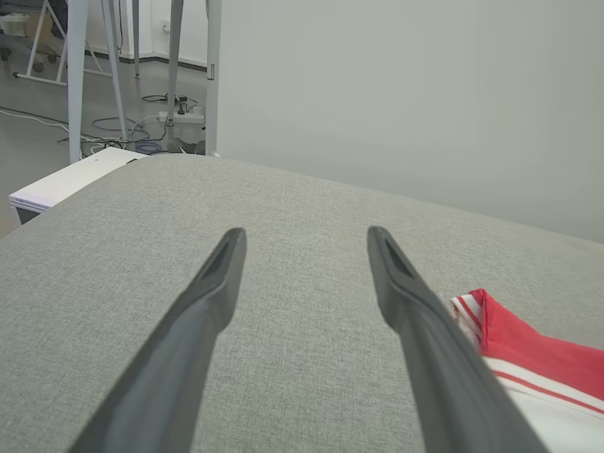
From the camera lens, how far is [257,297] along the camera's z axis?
27.0 cm

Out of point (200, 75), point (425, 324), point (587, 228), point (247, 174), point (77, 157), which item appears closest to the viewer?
point (425, 324)

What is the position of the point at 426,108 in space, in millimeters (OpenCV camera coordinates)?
(261, -248, 638)

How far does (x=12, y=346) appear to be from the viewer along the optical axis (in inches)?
7.97

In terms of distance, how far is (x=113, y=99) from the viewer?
183.3cm

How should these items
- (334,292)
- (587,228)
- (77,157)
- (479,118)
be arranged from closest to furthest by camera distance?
1. (334,292)
2. (479,118)
3. (587,228)
4. (77,157)

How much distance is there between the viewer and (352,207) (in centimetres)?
42.7

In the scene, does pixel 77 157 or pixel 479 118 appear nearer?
pixel 479 118

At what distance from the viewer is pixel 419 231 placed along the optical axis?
403 mm

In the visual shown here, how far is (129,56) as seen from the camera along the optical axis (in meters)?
2.552

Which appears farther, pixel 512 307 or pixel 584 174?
pixel 584 174

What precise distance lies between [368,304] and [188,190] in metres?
0.268

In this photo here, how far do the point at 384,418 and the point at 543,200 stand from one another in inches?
27.87

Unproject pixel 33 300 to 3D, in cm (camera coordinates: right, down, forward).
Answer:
(-21.2, 5.9, 23.2)

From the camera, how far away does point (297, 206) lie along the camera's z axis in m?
0.407

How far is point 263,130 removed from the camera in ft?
2.433

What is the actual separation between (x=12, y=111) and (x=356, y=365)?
6.806ft

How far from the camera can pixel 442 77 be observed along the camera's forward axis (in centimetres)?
60.1

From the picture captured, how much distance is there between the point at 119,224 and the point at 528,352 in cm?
40.0

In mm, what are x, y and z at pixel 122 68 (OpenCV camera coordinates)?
(-1545, -1364, 2521)

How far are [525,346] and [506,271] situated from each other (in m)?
0.134

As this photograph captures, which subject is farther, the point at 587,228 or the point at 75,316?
the point at 587,228

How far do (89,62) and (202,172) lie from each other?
2.595 meters
